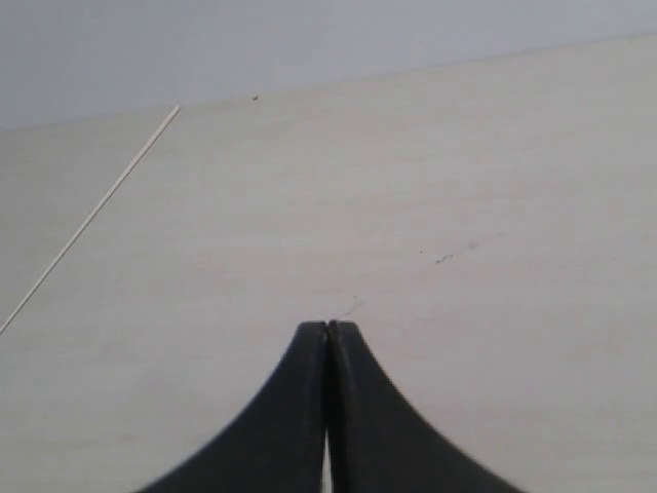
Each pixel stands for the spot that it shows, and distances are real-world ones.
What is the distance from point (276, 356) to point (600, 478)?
7.46 inches

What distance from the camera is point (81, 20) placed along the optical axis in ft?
2.207

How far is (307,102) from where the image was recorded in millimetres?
657

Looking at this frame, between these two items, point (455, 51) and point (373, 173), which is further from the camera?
point (455, 51)

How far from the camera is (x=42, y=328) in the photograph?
1.358ft

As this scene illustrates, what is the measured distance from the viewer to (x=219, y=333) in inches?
14.31

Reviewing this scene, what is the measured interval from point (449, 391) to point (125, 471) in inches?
7.51

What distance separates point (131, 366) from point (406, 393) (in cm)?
19.3

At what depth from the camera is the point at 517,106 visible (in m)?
0.525

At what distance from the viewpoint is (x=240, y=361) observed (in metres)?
0.338

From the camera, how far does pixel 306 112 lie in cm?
63.1

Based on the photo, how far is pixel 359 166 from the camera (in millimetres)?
499

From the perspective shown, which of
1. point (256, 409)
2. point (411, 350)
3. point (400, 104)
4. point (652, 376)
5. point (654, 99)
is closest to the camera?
point (256, 409)

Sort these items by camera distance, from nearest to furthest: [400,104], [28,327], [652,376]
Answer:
[652,376]
[28,327]
[400,104]

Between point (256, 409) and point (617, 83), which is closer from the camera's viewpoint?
point (256, 409)

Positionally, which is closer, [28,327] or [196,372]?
[196,372]

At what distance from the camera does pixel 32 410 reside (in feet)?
1.137

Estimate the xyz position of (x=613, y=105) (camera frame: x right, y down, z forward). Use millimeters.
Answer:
(272, -112, 485)

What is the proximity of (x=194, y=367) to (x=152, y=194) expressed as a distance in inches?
10.34

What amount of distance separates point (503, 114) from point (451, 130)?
0.056 metres

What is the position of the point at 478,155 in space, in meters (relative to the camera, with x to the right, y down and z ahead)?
(0.141, -0.063, 0.468)

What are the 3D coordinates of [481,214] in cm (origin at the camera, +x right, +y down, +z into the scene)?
(12.3, -0.8, 40.2)

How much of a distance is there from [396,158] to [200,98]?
14.07 inches
